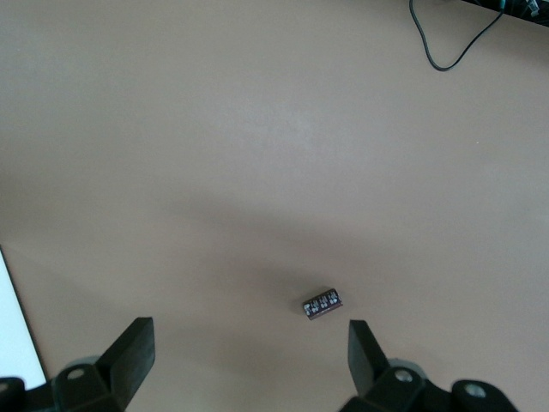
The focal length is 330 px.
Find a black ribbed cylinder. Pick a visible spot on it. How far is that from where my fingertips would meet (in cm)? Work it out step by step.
Where the fingertips would meet: pixel (254, 328), depth ≈ 16.4 cm
Black ribbed cylinder: pixel (322, 303), depth ≈ 55.3 cm
Forward = object depth - fingertip depth = 55.3 - 16.4 = 38.9 cm
Right of the fingertips ≈ 8.7 cm
Down from the fingertips ≈ 10.0 cm
Total distance = √(forward² + right² + down²) = √(38.9² + 8.7² + 10.0²) = 41.1 cm
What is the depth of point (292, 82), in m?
0.54
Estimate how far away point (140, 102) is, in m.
0.55
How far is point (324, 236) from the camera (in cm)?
56.3
